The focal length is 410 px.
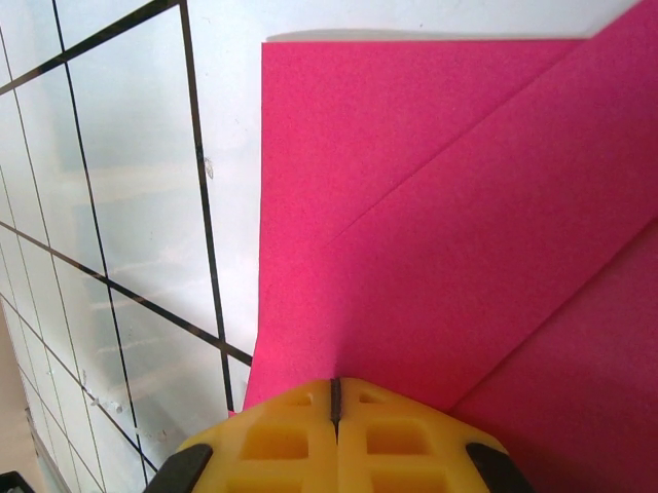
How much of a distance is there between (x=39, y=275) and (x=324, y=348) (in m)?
0.304

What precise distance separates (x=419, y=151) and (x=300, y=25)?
1.42 inches

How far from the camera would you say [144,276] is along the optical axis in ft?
0.528

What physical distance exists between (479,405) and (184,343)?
11.2 cm

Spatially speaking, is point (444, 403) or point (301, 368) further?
point (301, 368)

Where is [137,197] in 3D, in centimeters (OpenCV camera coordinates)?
(-7.1, -2.0, 14.9)

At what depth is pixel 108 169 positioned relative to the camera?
0.162m

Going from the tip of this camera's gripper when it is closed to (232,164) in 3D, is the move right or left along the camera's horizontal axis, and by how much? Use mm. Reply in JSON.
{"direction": "left", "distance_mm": 27}

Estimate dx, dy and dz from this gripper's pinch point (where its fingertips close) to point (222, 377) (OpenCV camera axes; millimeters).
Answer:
(-37, 8, 42)

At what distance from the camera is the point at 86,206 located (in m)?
0.191

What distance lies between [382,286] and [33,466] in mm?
737

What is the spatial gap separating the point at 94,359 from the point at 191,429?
0.398 ft

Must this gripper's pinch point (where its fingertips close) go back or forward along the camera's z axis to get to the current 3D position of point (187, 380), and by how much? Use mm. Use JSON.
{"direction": "forward", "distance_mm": 62}

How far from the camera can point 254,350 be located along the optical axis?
4.53 inches

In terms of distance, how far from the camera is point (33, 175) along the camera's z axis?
0.817ft

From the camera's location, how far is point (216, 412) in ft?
0.471

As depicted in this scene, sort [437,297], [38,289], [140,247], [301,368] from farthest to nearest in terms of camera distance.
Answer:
1. [38,289]
2. [140,247]
3. [301,368]
4. [437,297]

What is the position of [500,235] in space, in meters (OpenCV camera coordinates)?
(0.026, -0.002, 0.061)

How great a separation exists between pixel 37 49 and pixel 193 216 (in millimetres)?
144

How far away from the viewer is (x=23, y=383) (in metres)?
0.541

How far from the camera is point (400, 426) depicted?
7.0 cm

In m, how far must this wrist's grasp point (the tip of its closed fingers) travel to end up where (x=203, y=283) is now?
0.060

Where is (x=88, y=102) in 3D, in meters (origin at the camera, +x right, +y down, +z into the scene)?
(-0.096, -0.059, 0.160)

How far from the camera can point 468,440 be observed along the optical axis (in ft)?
0.208

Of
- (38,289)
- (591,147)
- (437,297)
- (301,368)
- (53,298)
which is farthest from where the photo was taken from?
(38,289)

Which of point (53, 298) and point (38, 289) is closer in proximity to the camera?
point (53, 298)

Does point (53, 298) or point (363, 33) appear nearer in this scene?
point (363, 33)
